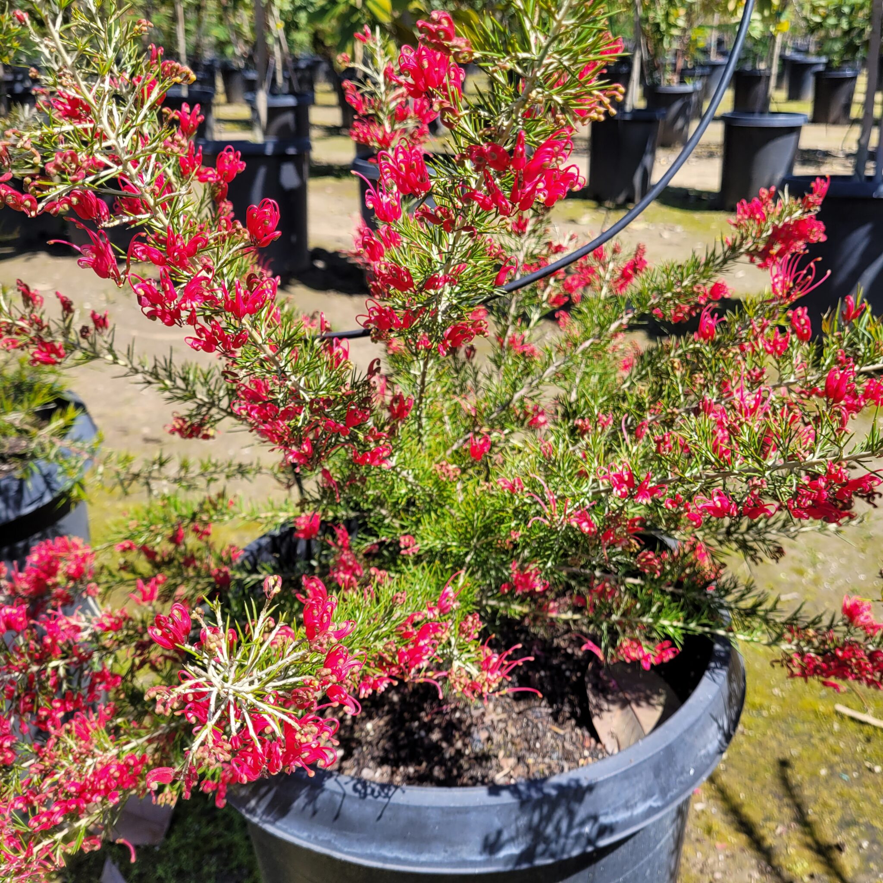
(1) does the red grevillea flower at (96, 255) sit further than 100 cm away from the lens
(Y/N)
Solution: N
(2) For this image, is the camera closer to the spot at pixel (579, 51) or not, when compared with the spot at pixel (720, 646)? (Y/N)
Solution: Y
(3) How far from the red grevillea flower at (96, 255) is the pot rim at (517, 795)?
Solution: Looks like 44.9 cm.
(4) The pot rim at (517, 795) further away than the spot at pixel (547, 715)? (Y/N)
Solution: N
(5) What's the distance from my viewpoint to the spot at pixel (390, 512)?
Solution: Approximately 88.0 cm.
